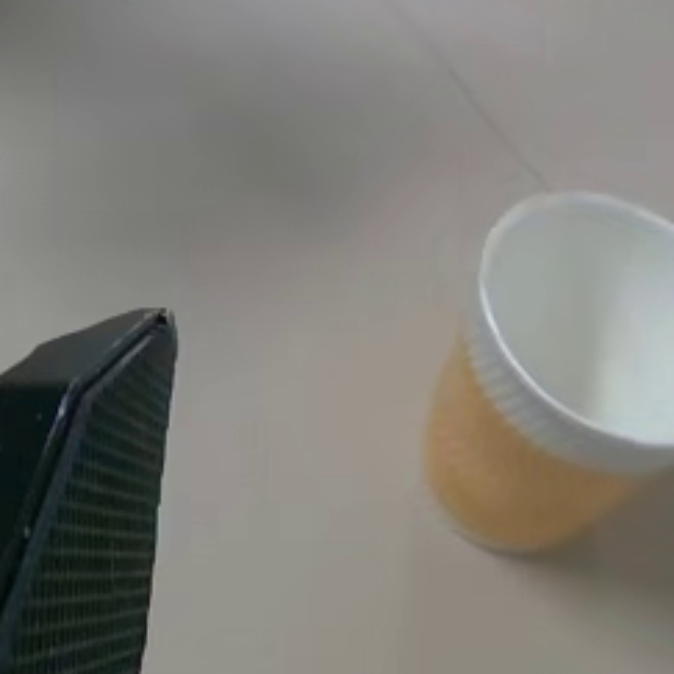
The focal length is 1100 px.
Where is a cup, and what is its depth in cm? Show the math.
Position in the image: (600, 364)
Edge pixels: (541, 547), (654, 216)
Span in the image = √((654 − 541)² + (547 − 216)²) = 350 px
Physical span ≈ 9.6 cm
Distance = focal length × physical span ÷ span in the image = 1100 × 9.6 ÷ 350 = 30.2 cm
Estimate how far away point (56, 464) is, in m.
0.072
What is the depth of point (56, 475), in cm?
7.1
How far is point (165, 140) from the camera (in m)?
0.370
